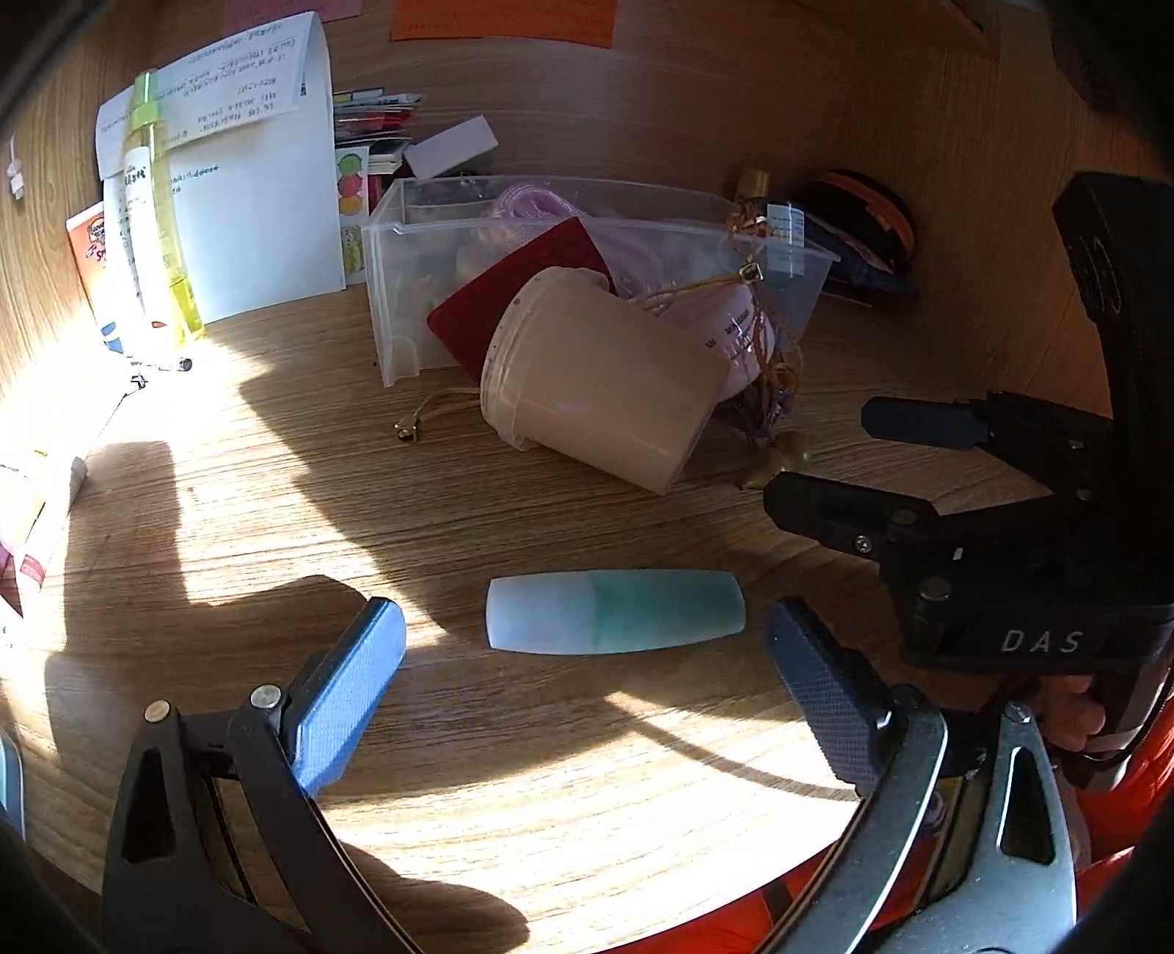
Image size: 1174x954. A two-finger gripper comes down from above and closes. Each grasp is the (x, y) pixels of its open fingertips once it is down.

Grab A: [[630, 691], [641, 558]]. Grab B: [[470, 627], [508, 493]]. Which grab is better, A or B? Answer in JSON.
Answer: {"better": "A", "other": "blocked"}

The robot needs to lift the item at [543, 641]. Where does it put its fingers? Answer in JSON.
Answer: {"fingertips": [[611, 553], [622, 696]]}

